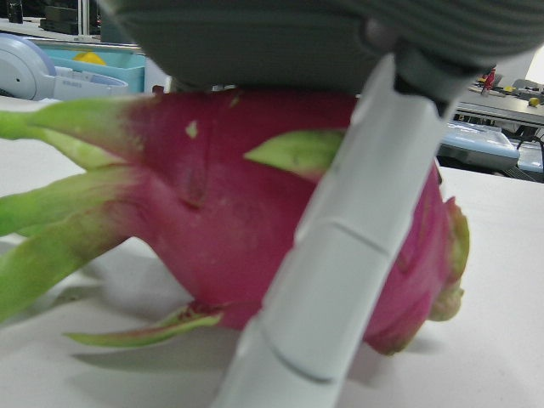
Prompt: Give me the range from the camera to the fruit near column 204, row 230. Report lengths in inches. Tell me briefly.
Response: That's 4.4 in.

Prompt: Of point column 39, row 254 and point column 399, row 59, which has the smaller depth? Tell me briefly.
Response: Closer: point column 399, row 59

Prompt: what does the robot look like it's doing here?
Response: It seems to be grasping or handling a dragon fruit on a white table.

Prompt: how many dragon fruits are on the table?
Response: Just one.

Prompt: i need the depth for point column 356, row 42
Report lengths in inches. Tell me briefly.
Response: 3.1 in, roughly.

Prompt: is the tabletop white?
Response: Yes, it's white.

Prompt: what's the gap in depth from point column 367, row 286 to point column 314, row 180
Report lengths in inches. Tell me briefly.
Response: About 1.3 in further away.

